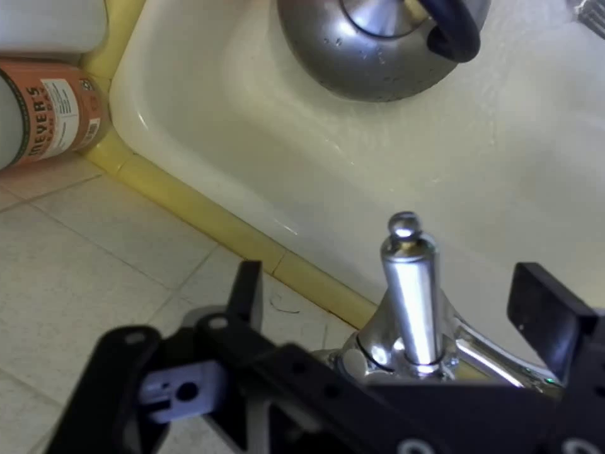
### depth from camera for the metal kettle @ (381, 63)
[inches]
About 14.8 in.

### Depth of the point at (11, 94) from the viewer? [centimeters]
About 26.0 cm.

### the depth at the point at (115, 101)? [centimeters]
About 37.6 cm.

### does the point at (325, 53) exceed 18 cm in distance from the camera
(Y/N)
Y.

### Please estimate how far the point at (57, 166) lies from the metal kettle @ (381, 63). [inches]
About 10.4 in.

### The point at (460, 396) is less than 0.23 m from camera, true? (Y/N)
Y.

